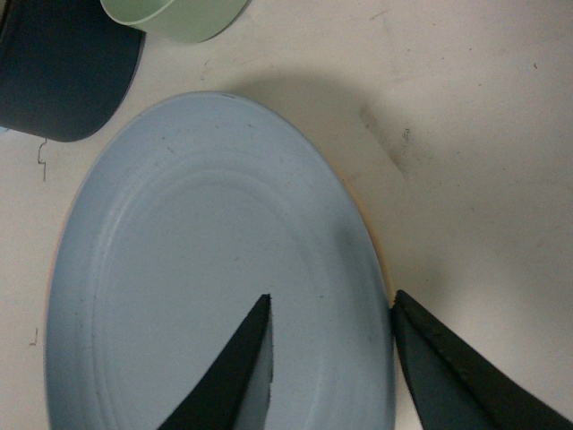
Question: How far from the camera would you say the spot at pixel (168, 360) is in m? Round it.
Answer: 0.20 m

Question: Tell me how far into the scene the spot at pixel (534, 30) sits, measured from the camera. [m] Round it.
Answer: 0.14 m

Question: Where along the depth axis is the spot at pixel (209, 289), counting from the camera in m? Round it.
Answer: 0.19 m

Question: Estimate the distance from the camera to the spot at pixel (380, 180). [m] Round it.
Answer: 0.17 m

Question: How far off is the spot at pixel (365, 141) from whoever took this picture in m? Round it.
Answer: 0.17 m

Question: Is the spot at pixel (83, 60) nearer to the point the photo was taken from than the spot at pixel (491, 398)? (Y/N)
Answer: N

